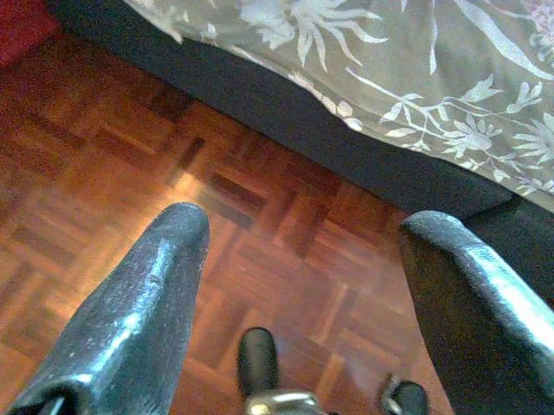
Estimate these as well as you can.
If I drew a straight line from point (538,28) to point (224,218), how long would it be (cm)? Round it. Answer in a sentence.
The 3D distance between point (538,28) and point (224,218) comes to 57 centimetres.
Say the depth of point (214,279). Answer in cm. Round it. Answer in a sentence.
From the viewpoint of this photo, point (214,279) is 68 centimetres away.
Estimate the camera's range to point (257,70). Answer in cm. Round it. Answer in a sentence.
From the lens, point (257,70) is about 51 centimetres away.
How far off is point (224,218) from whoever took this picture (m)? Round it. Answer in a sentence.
The depth of point (224,218) is 0.72 metres.
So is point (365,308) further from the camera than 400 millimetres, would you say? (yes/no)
Yes.
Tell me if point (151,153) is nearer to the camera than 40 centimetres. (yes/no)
No.
